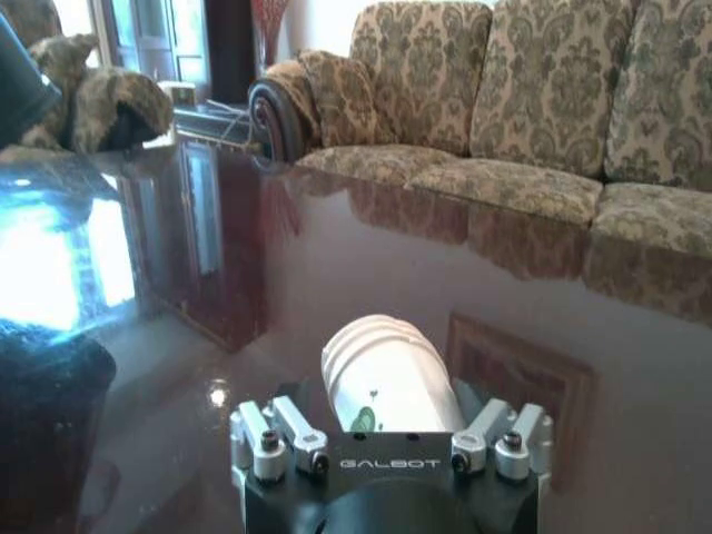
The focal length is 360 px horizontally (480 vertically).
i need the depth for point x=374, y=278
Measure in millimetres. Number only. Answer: 448
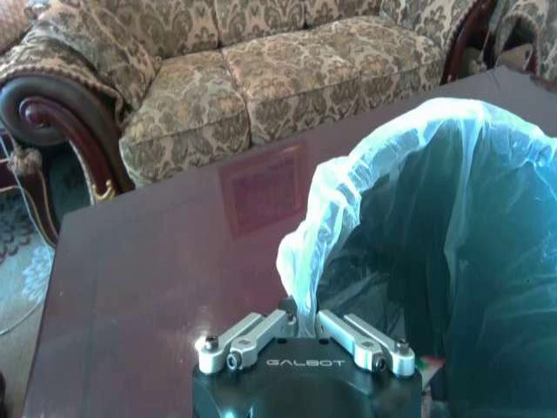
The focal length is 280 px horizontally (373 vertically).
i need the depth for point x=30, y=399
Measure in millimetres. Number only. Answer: 473
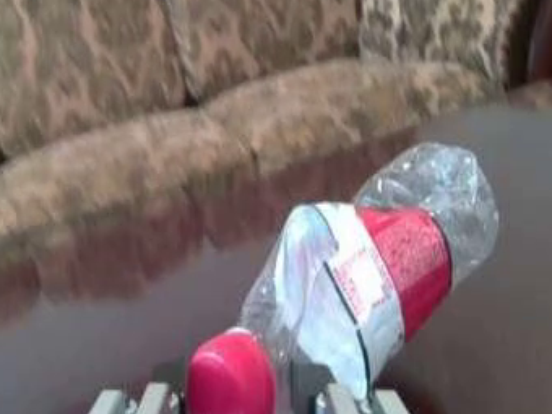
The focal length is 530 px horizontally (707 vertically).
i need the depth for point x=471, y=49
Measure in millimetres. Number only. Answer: 1155
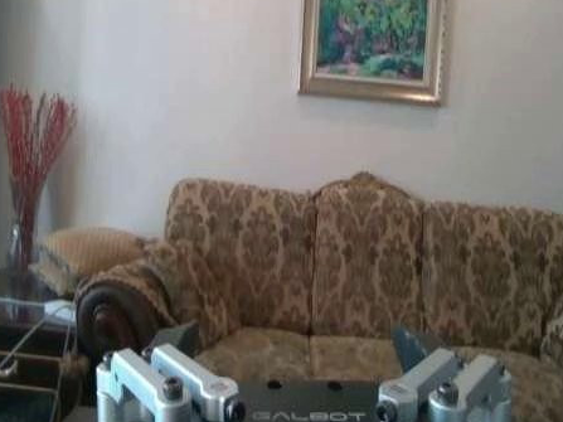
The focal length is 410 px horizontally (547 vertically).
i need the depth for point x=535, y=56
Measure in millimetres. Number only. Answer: 2251
